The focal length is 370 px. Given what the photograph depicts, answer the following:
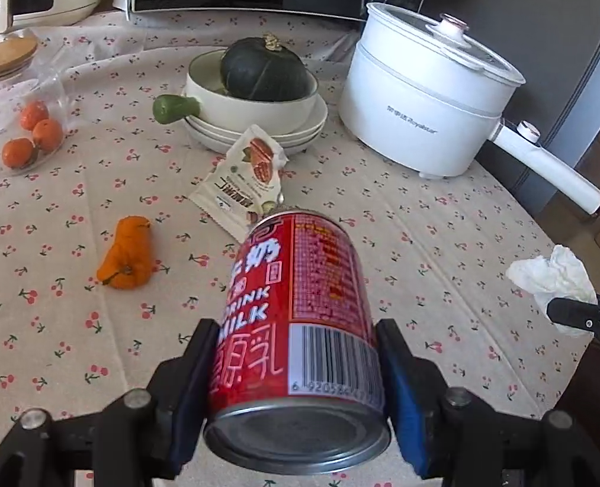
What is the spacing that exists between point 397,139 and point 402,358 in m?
0.38

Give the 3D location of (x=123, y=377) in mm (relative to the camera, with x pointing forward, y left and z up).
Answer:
(221, 123, -94)

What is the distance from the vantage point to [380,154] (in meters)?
0.47

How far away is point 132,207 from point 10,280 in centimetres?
13.6

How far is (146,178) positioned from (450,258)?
332 millimetres

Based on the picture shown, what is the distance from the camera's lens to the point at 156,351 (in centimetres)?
24.1

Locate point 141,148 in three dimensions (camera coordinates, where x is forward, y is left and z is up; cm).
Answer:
(36.3, 17.4, 10.3)

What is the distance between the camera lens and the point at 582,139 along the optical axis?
44.9 centimetres

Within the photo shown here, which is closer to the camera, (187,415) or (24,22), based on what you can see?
(187,415)

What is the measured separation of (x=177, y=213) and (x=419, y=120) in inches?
11.36

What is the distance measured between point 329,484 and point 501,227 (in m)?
0.39

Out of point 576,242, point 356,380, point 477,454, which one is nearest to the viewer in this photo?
point 477,454

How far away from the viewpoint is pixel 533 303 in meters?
0.35

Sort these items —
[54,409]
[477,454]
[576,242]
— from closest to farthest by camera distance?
[477,454]
[54,409]
[576,242]

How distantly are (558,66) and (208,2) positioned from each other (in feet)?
1.83

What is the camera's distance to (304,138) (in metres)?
0.38

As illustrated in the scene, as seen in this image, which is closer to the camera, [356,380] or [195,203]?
[356,380]

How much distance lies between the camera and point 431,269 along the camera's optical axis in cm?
35.1

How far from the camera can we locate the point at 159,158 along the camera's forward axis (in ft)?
1.19

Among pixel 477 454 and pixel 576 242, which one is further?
pixel 576 242

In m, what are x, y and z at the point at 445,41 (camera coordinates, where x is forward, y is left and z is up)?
(0.385, -0.186, 0.256)

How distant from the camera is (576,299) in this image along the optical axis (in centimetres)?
20.4

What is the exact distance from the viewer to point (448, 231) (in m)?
0.40
